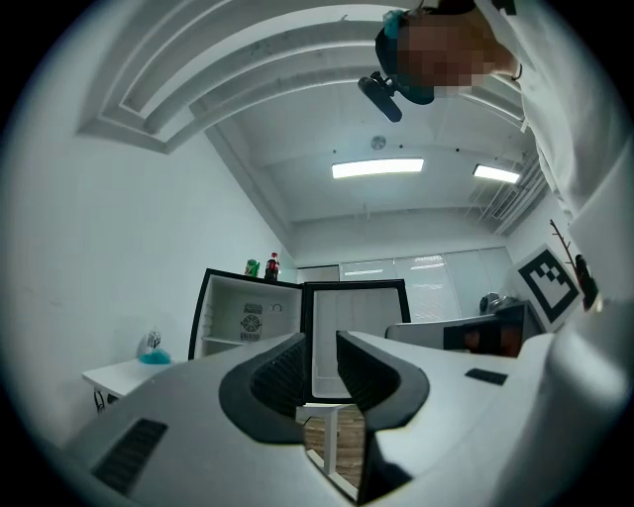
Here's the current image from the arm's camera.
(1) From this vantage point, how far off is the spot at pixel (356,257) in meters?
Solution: 2.79 m
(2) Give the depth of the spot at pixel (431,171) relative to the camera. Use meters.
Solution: 2.03 m
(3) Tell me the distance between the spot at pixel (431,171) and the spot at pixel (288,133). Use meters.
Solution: 2.39 m
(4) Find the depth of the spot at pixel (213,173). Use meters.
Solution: 1.12 m
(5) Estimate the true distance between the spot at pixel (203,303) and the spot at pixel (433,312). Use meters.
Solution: 3.04 m
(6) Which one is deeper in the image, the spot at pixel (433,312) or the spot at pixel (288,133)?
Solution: The spot at pixel (433,312)
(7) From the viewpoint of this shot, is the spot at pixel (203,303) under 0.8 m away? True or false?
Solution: True
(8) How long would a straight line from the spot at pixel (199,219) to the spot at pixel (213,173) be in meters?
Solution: 0.50 m
